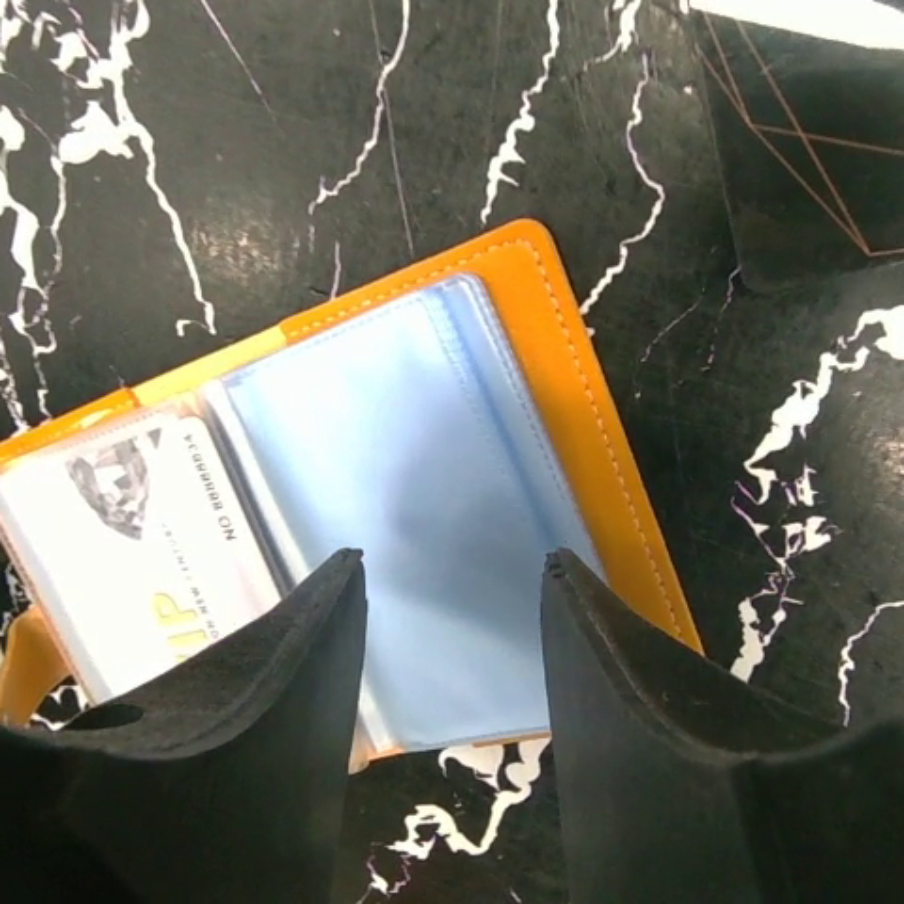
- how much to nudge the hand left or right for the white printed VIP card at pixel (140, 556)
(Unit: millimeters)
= 72 to the left
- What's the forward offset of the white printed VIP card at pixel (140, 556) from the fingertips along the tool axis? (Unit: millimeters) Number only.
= 24
